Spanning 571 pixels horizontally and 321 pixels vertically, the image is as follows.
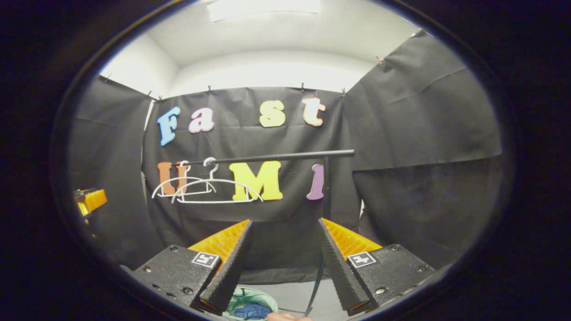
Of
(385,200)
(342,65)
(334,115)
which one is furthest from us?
(342,65)

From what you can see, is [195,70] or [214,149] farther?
[195,70]

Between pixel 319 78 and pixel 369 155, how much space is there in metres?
1.071

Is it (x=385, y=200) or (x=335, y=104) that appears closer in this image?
(x=385, y=200)

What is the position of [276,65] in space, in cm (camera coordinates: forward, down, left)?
(123.8, -116.2, 9.7)

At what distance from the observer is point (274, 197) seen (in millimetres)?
957

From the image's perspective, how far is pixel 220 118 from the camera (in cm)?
94.6

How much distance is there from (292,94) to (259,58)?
83.5cm

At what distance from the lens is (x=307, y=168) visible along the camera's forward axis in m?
1.024

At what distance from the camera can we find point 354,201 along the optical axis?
100.3cm

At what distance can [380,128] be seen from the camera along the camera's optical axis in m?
0.738

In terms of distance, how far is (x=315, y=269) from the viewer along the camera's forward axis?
3.132ft

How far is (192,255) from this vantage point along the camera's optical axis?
6.0 cm

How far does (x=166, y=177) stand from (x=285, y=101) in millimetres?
1127

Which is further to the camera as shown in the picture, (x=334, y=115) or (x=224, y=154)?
(x=334, y=115)

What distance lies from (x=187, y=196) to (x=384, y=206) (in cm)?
131.4

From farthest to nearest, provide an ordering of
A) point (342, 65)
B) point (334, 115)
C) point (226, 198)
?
point (342, 65), point (334, 115), point (226, 198)

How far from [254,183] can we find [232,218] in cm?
33.6

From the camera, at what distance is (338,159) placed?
3.481 feet

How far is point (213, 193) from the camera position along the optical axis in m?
0.883

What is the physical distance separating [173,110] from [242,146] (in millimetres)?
734

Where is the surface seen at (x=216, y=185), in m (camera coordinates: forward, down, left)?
(0.893, 0.191, 0.468)

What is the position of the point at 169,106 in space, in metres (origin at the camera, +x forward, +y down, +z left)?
(0.854, -0.528, 0.978)
